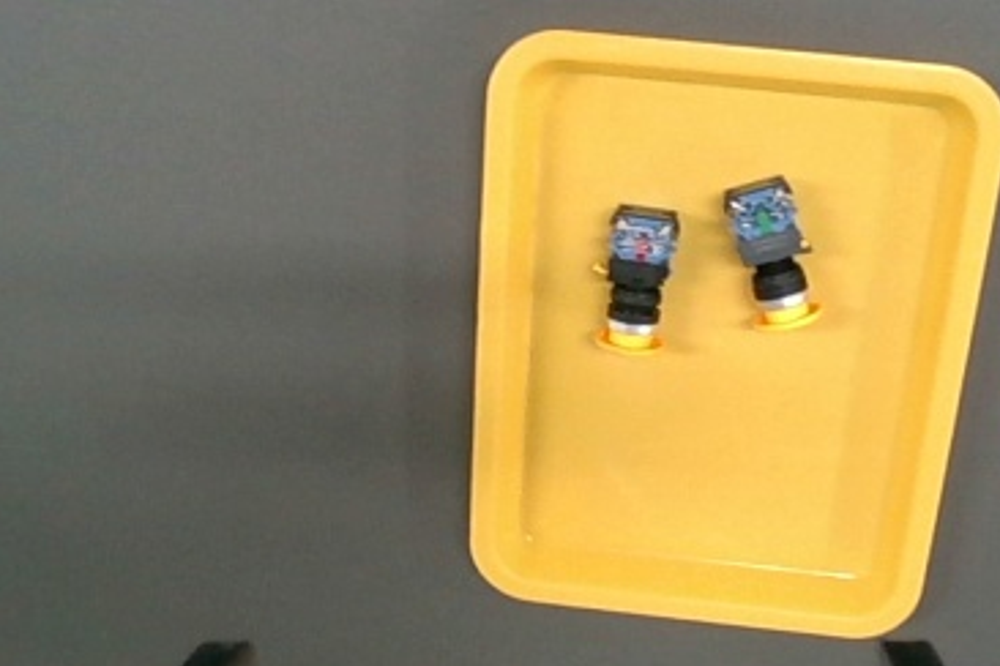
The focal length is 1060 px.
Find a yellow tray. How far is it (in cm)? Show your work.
Location: (747, 479)
Edges: (698, 619), (754, 51)
Apparent size = √((754 - 698)² + (619 - 51)²) = 571 px
Physical size ≈ 33.2 cm
Depth = focal length · physical size / apparent size = 1060 · 33.2 / 571 = 61.6 cm
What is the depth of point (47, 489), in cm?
67.3
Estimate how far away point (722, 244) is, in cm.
58.9
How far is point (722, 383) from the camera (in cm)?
61.2
